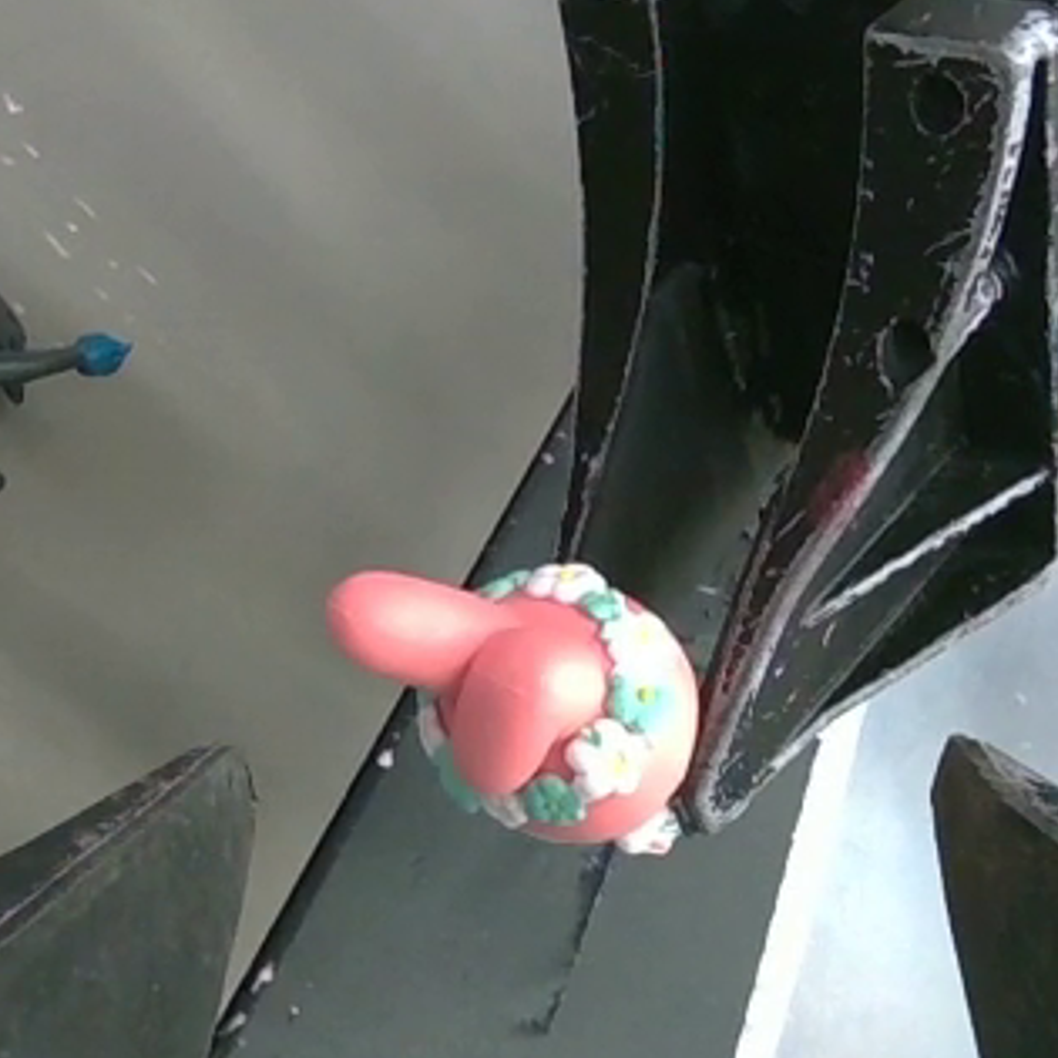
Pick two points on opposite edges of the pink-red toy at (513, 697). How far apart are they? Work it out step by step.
Physical size ≈ 3.7 cm
Edge pixels: (513, 576), (513, 827)
Size in pixels = 827 - 576 = 251 px
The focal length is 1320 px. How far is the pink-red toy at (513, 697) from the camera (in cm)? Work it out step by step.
Depth = focal length × physical size / size in pixels = 1320 × 3.7 / 251 = 19.5 cm
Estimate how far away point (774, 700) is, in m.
0.204
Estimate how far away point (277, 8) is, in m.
0.335
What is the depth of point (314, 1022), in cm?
24.8
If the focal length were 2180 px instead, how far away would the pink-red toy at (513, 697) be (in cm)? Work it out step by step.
Depth = focal length × physical size / size in pixels = 2180 × 3.7 / 251 = 32.1 cm
